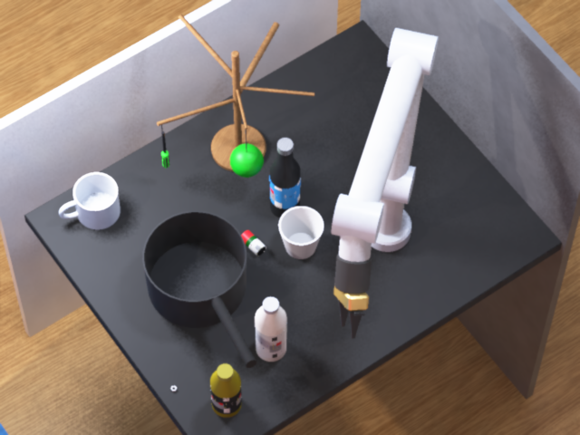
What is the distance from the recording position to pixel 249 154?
3800 millimetres

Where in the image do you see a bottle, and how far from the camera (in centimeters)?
[271,331], 362.5 centimeters

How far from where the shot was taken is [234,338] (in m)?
3.611

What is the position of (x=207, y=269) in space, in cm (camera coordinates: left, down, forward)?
(16.2, 10.3, 383.1)

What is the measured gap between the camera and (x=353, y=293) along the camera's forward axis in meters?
3.423

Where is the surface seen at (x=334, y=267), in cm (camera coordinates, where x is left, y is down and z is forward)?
(-8.9, 10.0, 383.9)

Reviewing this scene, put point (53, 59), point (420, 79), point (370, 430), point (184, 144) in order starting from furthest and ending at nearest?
point (53, 59)
point (370, 430)
point (184, 144)
point (420, 79)

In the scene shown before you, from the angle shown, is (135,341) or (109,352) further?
(109,352)

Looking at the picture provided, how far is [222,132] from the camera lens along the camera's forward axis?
13.066 ft

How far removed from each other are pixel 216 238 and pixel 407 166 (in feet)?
1.406

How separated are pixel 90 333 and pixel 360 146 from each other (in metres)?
0.945

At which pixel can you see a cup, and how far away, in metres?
(301,231), 3.872 metres

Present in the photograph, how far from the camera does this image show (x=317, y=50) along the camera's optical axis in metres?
4.106

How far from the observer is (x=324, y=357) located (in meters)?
3.739

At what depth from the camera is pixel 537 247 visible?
386.4cm

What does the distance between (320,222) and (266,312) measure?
290 mm

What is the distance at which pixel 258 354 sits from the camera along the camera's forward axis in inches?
147.11

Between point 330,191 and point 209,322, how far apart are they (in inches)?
15.28

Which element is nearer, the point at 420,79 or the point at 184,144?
the point at 420,79
